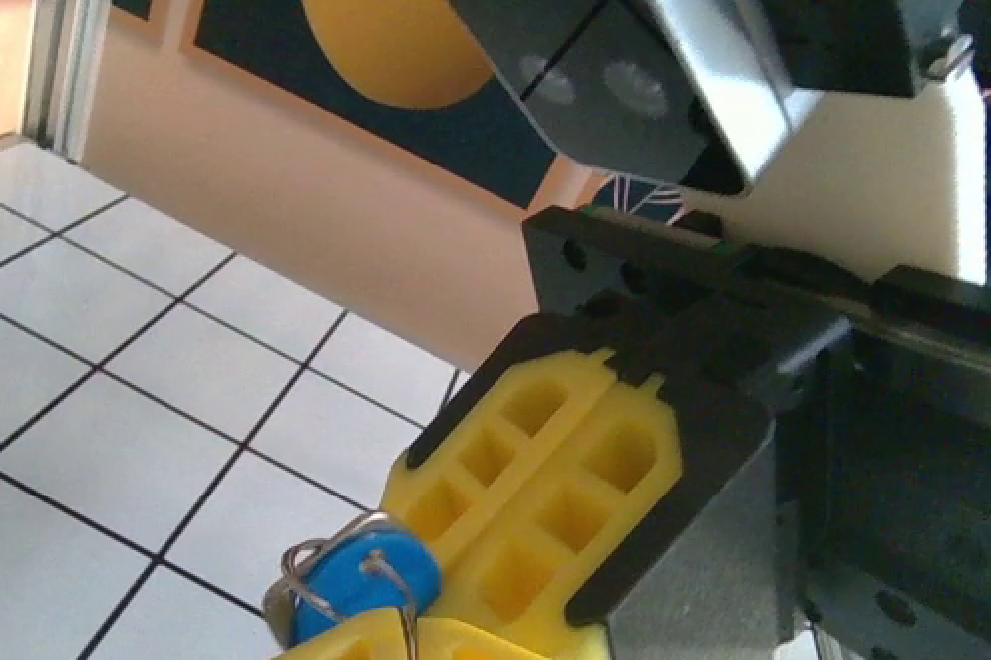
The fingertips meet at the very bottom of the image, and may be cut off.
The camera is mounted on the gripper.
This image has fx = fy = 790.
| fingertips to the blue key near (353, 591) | 1.7 centimeters |
